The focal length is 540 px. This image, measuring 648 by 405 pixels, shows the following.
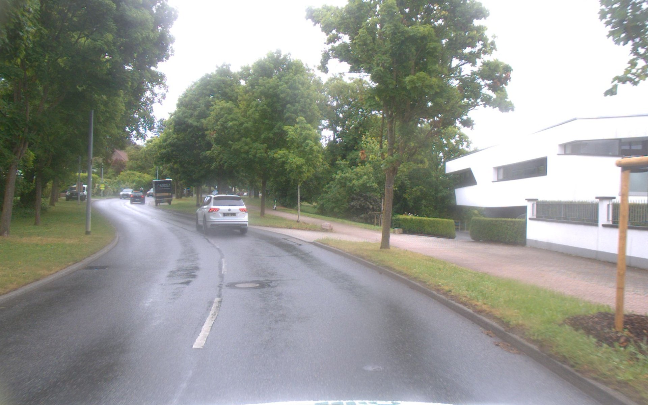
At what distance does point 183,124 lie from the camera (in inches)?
1733

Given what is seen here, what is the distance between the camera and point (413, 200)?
73950mm

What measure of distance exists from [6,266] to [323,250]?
8346 millimetres

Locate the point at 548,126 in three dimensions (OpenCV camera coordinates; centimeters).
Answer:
(1291, -407, 3213)

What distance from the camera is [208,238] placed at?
864 inches

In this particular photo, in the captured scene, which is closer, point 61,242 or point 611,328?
point 611,328

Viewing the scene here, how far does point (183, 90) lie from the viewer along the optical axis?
153 feet

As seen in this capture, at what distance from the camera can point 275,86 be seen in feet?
113

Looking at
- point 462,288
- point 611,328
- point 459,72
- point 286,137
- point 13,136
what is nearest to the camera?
point 611,328

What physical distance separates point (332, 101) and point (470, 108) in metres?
50.5

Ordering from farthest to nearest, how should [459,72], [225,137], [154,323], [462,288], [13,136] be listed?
[225,137], [13,136], [459,72], [462,288], [154,323]

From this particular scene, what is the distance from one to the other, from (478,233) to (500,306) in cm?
1844

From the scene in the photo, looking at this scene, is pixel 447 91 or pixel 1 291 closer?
pixel 1 291

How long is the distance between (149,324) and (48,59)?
43.4 ft

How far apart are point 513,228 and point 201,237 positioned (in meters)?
13.0

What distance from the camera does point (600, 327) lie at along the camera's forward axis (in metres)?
5.38

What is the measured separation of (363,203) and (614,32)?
46.8 meters

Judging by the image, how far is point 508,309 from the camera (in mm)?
6763

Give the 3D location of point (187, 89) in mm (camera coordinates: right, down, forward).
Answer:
(-12318, -9064, 47199)

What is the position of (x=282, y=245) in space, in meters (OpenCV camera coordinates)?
(-1.53, 1.44, 17.92)

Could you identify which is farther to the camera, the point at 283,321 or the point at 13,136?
the point at 13,136

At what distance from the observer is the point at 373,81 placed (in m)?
14.0

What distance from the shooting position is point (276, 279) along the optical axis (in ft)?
34.2
